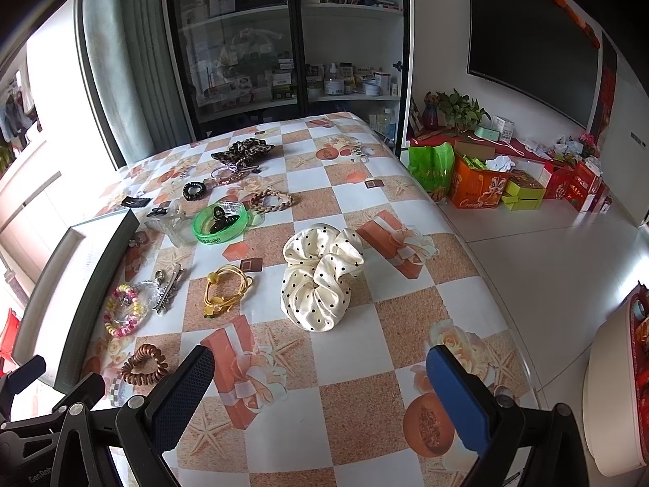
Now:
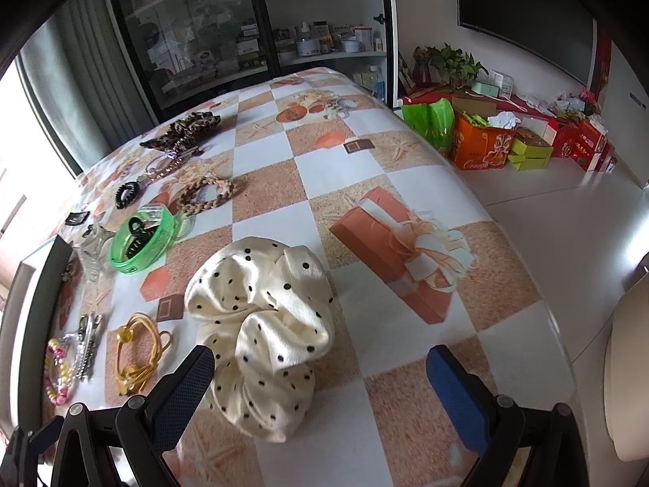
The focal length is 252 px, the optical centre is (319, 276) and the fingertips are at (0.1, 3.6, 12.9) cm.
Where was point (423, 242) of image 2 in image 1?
[408, 241]
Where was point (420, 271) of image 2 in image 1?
[405, 254]
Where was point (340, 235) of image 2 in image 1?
[362, 234]
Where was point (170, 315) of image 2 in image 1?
[251, 269]
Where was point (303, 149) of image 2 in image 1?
[337, 181]
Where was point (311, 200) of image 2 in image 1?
[344, 214]
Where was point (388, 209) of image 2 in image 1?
[389, 223]
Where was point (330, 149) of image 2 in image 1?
[356, 184]
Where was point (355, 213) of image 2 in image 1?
[371, 223]
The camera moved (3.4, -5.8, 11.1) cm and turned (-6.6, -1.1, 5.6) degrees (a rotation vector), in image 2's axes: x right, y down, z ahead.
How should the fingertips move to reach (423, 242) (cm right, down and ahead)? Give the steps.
Match in image 1: (408, 241)
Lens distortion: small
Corrected for the turn = (408, 241) rotated by (6.6, 1.1, -5.6) degrees = (410, 201)
Disparity in y = 201 - 242 = -41 px
Pixels from centre = 201 - 276 = -75 px
Depth = (focal length × move down - pixels from centre × move ahead) / disparity = (252 × (-5.8) - (-75) × 11.1) / (-41) = (-1461.6 - (-832.5)) / (-41) = -629.1 / (-41) = 15.3 cm
Right of the camera ≈ 6.8 cm
Down from the camera ≈ -2.2 cm
From the fingertips = (right, down, depth) - fingertips = (6.8, -2.2, 15.3) - (0.1, 3.6, 12.9) = (6.7, -5.8, 2.4) cm
Between the fingers? no
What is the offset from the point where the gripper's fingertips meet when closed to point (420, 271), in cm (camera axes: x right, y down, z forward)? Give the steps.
Match in image 1: (405, 254)
Lens distortion: small
Corrected for the turn = (405, 254) rotated by (6.6, 1.1, -5.6) degrees = (408, 215)
Disparity in y = 215 - 271 = -56 px
Pixels from centre = 215 - 276 = -61 px
Depth = (focal length × move down - pixels from centre × move ahead) / disparity = (252 × (-5.8) - (-61) × 11.1) / (-56) = (-1461.6 - (-677.1)) / (-56) = -784.5 / (-56) = 14.0 cm
Right of the camera ≈ 5.9 cm
Down from the camera ≈ -0.3 cm
From the fingertips = (right, down, depth) - fingertips = (5.9, -0.3, 14.0) - (0.1, 3.6, 12.9) = (5.8, -3.9, 1.1) cm
Between the fingers? no
